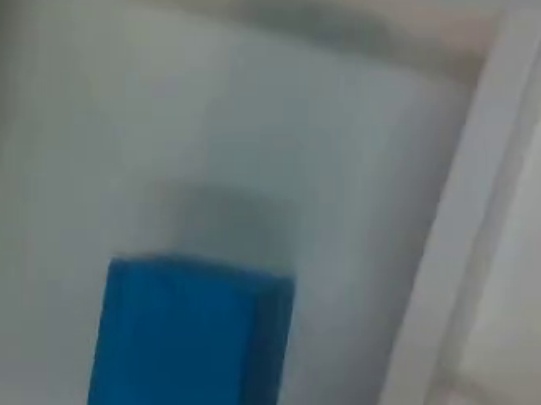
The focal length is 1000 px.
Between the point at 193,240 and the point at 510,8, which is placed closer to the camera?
the point at 510,8

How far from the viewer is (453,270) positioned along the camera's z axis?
1.061ft

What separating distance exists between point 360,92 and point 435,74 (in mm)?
26

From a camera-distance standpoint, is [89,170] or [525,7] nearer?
[525,7]

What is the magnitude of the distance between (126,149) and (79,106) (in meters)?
0.027

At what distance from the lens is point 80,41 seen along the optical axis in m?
0.393

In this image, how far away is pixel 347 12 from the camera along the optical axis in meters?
0.355

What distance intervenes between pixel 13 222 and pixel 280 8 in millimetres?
136

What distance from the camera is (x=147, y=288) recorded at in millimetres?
307

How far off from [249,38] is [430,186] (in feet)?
0.288

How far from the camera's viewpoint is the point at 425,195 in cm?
33.9

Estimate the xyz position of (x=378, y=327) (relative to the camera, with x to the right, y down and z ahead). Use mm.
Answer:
(36, 42, 342)

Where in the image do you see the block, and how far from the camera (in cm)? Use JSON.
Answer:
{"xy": [190, 351], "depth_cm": 30.3}

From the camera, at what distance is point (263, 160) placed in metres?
0.364

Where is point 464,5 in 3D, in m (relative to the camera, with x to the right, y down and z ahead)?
(0.063, -0.064, 0.338)

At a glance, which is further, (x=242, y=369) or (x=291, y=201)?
(x=291, y=201)

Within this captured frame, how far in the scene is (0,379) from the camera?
1.303 ft

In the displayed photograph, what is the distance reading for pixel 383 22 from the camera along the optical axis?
349mm
